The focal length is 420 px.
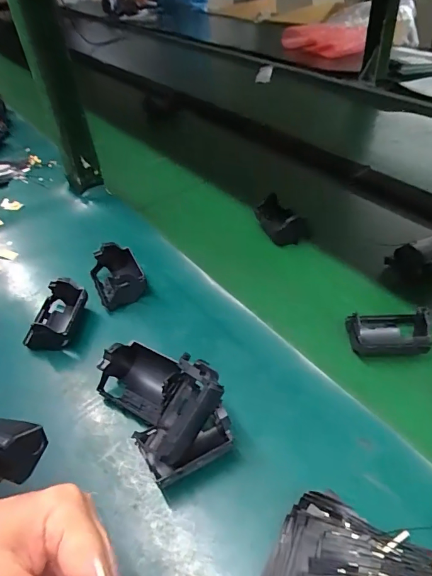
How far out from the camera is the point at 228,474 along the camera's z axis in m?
0.32

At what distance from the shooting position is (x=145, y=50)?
139.9 centimetres

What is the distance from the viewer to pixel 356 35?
113.5 centimetres

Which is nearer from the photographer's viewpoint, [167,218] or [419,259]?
[419,259]

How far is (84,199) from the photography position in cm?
63.6

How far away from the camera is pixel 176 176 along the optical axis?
2.350 ft

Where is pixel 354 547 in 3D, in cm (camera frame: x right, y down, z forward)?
(8.7, 16.3, 26.3)

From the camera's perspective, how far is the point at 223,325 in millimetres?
421

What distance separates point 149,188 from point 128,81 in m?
0.53

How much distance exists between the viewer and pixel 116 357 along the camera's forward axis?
0.40 meters

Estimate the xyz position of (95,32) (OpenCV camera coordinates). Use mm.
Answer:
(-419, -888, 1455)

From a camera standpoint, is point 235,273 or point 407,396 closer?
point 407,396

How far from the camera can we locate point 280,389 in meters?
0.36

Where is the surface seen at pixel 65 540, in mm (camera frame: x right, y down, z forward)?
(-71, 118, 197)

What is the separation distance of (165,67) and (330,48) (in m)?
0.52

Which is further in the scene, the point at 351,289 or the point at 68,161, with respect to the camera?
the point at 68,161

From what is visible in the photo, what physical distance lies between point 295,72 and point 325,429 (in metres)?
1.00

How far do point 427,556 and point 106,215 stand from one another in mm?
513

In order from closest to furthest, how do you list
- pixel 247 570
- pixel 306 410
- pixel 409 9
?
1. pixel 247 570
2. pixel 306 410
3. pixel 409 9

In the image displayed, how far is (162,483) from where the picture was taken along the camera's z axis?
0.30 m

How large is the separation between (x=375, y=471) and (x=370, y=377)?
101mm

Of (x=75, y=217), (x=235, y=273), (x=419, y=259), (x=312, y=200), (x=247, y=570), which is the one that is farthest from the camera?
(x=312, y=200)

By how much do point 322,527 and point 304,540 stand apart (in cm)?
1.4
